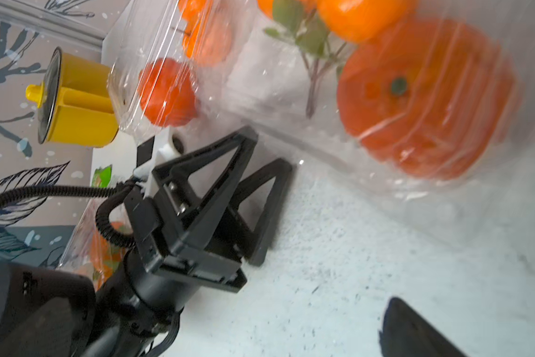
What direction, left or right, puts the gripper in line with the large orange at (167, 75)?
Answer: Left.
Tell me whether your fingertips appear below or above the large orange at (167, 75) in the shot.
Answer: Below.
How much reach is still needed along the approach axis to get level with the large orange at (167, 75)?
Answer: About 0.272 m.
